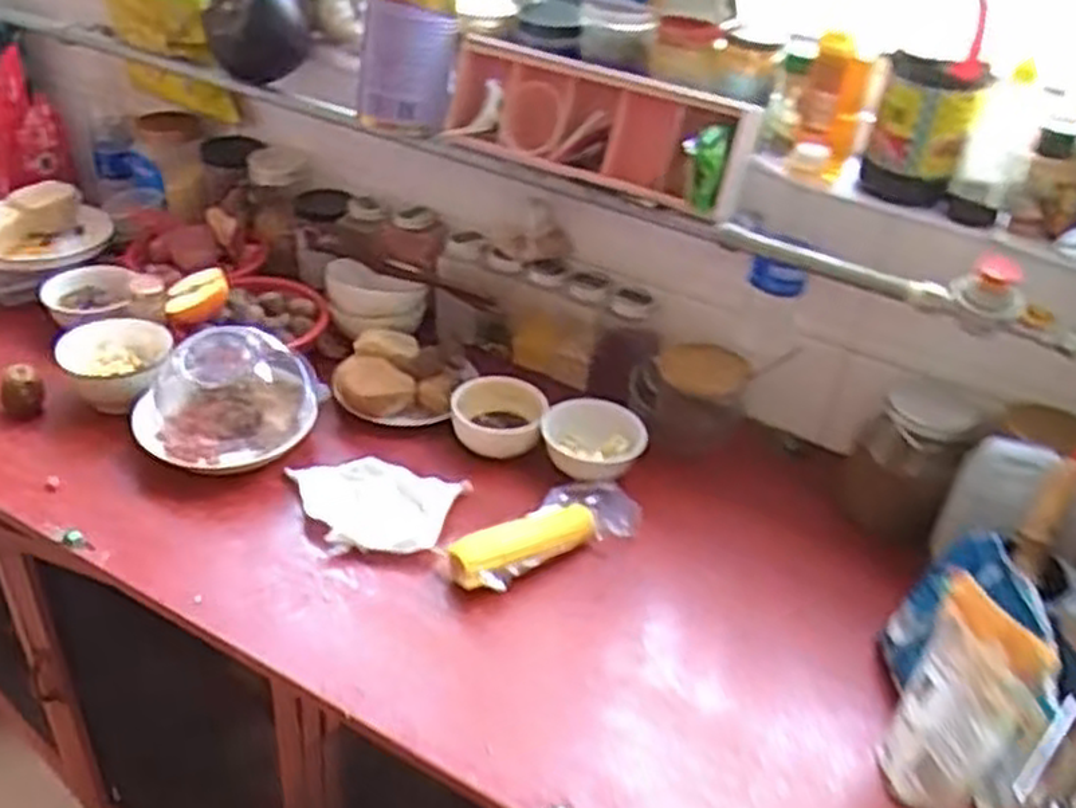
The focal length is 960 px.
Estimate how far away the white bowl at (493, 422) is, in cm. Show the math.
Edge pixels: (450, 408), (549, 408)
Physical size ~ 11.2 cm
Size in pixels = 549 - 450 = 99 px
Distance = focal length * physical size / size in pixels = 960 * 11.2 / 99 = 108.6 cm
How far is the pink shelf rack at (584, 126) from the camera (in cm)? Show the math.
Edge pixels: (454, 85), (747, 167)
Physical size ~ 32.4 cm
Size in pixels = sqrt((747 - 454)**2 + (167 - 85)**2) = 304 px
Distance = focal length * physical size / size in pixels = 960 * 32.4 / 304 = 102.3 cm
